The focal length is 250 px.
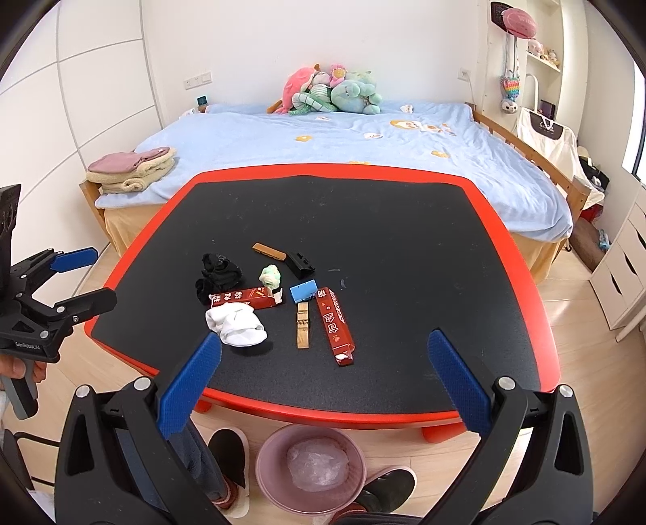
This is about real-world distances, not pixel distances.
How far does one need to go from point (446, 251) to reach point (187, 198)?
544mm

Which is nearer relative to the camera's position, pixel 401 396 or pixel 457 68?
pixel 401 396

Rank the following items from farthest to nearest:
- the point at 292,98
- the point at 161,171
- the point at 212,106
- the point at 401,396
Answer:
the point at 212,106
the point at 292,98
the point at 161,171
the point at 401,396

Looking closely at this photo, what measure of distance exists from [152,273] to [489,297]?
0.51 meters

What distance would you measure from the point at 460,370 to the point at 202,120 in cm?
152.9

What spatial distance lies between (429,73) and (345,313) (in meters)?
1.66

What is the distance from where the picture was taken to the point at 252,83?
133.1cm

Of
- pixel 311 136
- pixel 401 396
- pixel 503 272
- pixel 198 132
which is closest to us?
pixel 401 396

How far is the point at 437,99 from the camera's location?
1.25 metres

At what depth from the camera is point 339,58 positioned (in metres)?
1.17

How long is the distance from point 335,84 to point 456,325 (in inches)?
55.62

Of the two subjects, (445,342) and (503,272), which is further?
(503,272)

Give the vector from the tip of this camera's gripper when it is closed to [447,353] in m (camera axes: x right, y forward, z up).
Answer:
(0.050, -0.041, -0.001)

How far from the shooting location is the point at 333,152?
771 mm

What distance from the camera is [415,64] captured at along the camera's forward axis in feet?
3.67

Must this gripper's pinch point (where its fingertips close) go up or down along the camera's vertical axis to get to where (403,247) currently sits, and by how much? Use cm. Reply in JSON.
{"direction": "up", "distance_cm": 5.7}

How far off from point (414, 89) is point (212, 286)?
1651 mm

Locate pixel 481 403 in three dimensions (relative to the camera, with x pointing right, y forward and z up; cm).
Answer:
(5.2, 6.0, -4.7)

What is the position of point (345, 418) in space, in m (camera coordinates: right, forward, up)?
(0.021, 0.197, -0.146)

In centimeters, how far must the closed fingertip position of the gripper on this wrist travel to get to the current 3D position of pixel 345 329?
13.3

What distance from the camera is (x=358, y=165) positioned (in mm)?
553

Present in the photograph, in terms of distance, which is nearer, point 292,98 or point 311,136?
point 311,136

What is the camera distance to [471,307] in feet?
0.89

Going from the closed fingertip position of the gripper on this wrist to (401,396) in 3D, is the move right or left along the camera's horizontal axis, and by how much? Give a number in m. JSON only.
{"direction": "right", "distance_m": 0.076}

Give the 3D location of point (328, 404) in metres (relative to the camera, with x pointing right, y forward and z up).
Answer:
(0.006, 0.209, -0.135)

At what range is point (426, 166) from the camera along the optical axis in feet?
2.26

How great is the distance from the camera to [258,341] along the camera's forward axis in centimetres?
23.6
